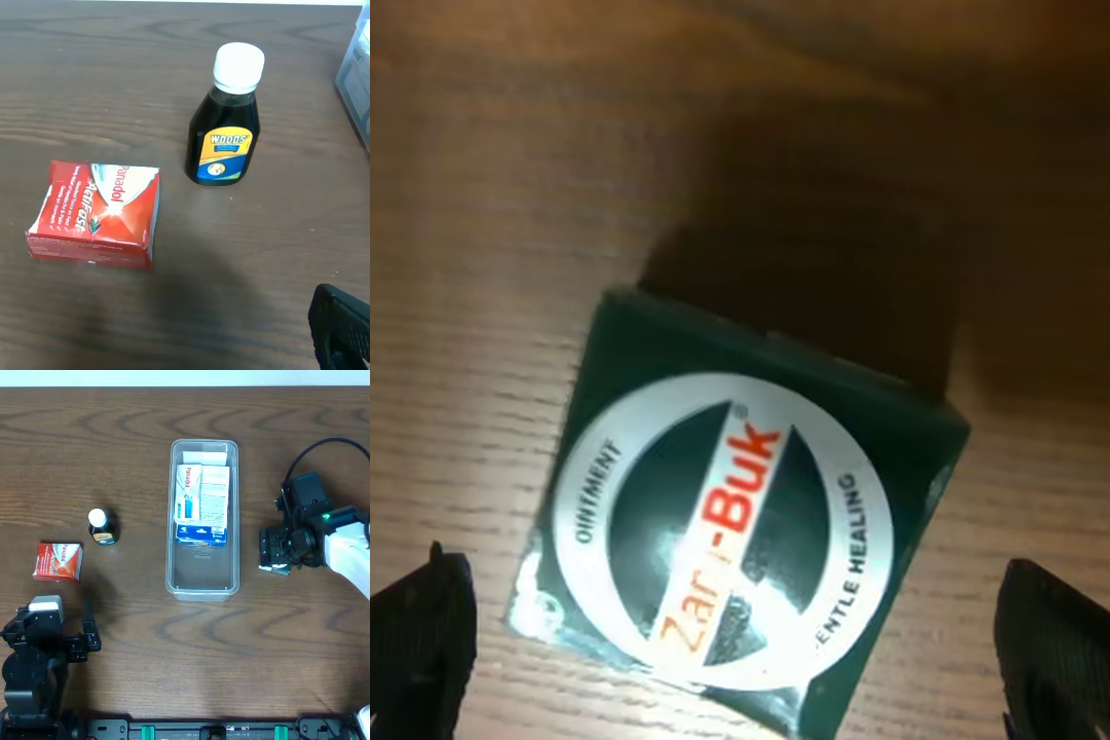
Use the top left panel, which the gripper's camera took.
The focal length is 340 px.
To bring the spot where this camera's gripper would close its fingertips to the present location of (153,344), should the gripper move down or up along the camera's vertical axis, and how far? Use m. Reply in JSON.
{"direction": "down", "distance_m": 0.063}

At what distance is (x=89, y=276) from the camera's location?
0.225 m

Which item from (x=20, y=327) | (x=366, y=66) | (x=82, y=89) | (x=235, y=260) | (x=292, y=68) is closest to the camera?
(x=20, y=327)

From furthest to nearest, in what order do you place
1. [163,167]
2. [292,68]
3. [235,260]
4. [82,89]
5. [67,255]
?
1. [292,68]
2. [82,89]
3. [163,167]
4. [235,260]
5. [67,255]

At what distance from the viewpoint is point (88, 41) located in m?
0.441

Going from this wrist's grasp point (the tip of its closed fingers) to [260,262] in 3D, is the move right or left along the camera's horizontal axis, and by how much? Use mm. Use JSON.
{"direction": "right", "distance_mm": 66}

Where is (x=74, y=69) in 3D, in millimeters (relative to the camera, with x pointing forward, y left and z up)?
(393, 135, 141)

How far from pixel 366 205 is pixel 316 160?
0.184ft

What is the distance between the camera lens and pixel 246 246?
0.831 feet

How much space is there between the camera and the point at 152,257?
0.238 meters

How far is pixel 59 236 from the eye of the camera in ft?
0.683

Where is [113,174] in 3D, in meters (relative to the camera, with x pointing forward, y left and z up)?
(0.241, 0.053, 0.008)

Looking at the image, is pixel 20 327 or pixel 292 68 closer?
pixel 20 327

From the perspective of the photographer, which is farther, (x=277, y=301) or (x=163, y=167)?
(x=163, y=167)

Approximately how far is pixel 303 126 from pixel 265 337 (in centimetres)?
21.7

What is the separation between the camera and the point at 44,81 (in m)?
0.373

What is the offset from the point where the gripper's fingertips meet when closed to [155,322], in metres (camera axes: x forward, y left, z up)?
(0.115, 0.006, -0.053)

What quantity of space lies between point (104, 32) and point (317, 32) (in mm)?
301

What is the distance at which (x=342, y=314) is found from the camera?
3.35 inches

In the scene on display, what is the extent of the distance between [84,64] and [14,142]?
153mm

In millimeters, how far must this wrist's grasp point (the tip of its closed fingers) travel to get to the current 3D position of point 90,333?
130

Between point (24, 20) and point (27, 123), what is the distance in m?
0.251

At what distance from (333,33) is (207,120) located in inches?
14.08

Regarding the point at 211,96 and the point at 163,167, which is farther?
the point at 163,167

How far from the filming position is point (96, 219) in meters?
0.216

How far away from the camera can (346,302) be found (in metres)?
0.085

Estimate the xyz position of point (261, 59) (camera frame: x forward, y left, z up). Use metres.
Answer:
(0.216, -0.047, 0.079)
